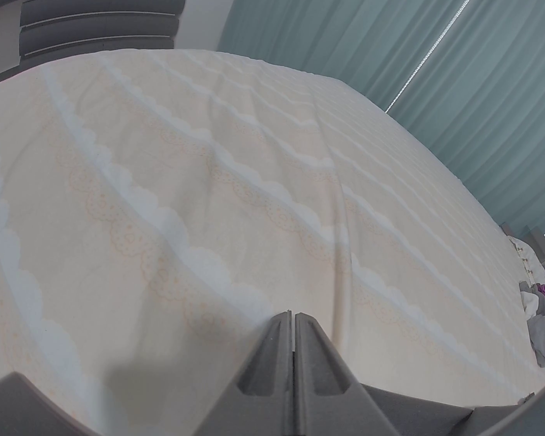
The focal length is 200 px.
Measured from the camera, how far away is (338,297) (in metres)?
0.12

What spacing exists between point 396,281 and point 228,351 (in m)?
0.14

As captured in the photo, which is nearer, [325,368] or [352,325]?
[325,368]

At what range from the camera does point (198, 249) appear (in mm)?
104

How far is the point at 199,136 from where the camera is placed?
6.37 inches

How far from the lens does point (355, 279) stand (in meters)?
0.13

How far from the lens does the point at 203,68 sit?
27.2 cm

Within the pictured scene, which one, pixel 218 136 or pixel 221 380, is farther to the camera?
pixel 218 136

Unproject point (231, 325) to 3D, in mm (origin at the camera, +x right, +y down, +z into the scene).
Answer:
(-20, 51, 88)

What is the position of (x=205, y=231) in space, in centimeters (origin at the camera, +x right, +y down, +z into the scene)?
(-3.8, 0.8, 11.2)

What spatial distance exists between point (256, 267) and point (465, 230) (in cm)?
47.8

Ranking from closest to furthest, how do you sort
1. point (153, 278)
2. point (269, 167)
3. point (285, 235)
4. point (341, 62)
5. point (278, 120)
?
point (153, 278) < point (285, 235) < point (269, 167) < point (278, 120) < point (341, 62)

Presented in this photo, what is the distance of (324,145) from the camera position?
229 millimetres

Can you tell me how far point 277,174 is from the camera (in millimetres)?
169

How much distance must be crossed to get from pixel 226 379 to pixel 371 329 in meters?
0.09

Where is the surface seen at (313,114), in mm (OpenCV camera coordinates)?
(62, -161, 286)

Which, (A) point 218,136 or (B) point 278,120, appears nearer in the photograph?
(A) point 218,136

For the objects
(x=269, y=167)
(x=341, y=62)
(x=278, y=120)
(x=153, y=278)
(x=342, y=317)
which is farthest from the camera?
(x=341, y=62)

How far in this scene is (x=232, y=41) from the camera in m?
1.55

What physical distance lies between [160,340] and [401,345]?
149 mm

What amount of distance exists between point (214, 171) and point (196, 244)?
0.06m

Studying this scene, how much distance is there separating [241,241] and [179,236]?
0.04 metres

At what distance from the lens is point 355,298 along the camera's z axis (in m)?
0.12
